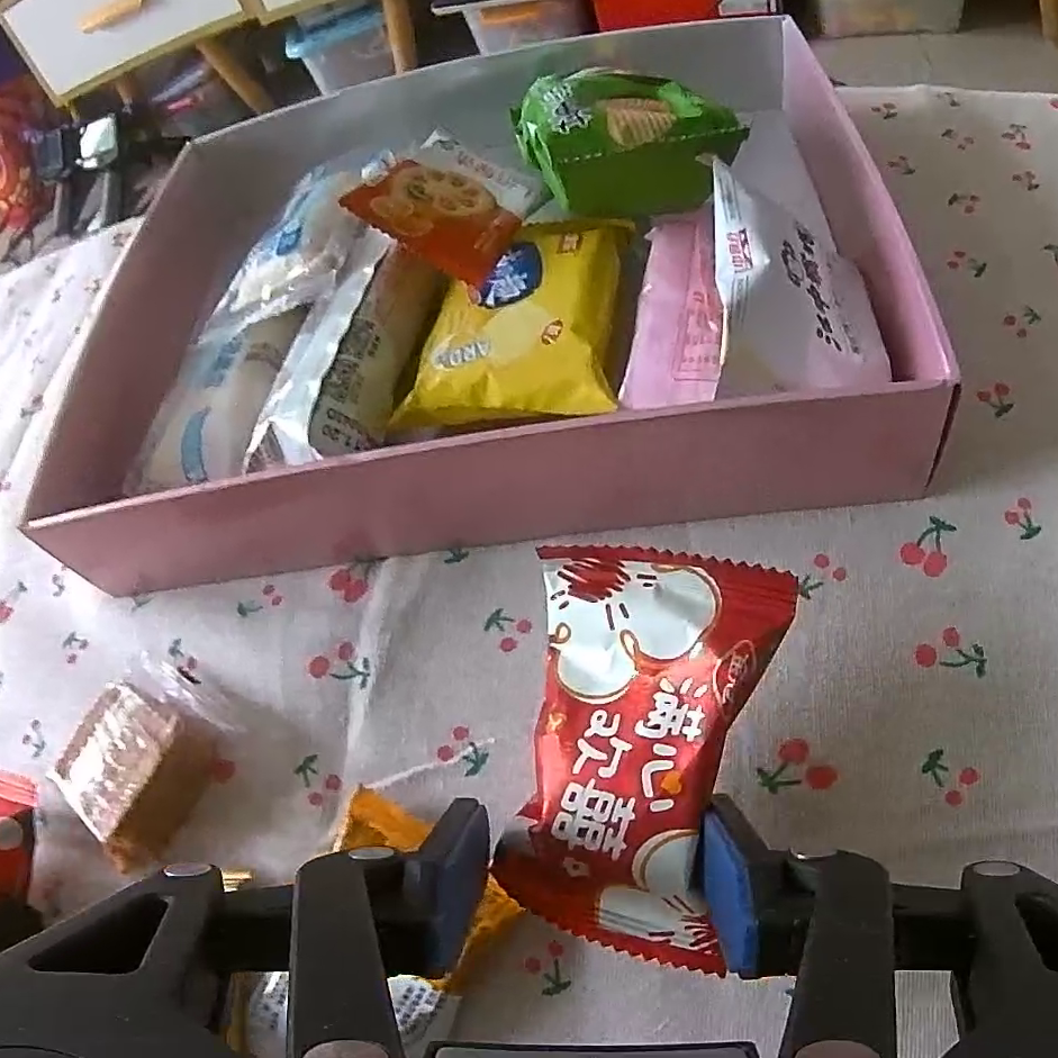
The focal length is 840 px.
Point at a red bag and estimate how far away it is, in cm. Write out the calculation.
Pixel: (662, 647)
Edges: (594, 939), (672, 553)
Size in pixels = sqrt((672 - 594)^2 + (939 - 553)^2) = 394 px
Real size ≈ 6.6 cm
Distance = focal length * real size / size in pixels = 840 * 6.6 / 394 = 14.1 cm
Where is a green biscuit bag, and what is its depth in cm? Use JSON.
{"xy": [620, 145], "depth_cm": 19.8}
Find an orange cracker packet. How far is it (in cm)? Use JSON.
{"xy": [451, 206], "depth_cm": 22.8}
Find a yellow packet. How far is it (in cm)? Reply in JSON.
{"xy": [513, 347], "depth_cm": 21.1}
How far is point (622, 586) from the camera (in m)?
0.145
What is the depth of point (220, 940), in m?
0.079
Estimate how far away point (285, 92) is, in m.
1.009
